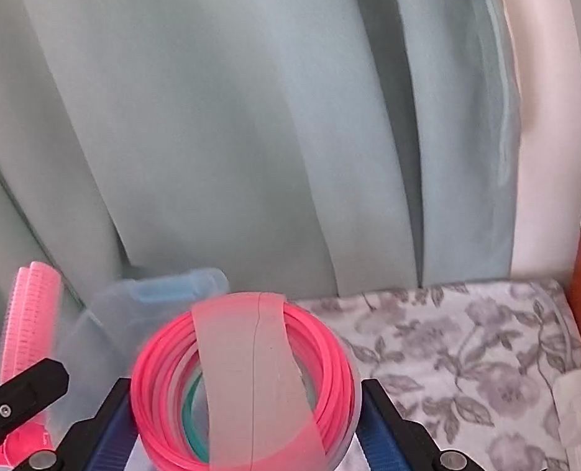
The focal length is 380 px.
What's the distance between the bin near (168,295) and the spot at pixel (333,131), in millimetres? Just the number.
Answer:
267
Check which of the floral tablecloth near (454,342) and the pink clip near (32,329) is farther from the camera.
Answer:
floral tablecloth
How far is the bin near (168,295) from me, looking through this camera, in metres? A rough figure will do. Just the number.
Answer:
0.44
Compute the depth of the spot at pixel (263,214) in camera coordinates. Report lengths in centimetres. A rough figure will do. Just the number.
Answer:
44
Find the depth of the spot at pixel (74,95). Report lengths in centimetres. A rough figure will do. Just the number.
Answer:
33
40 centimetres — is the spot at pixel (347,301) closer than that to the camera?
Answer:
no
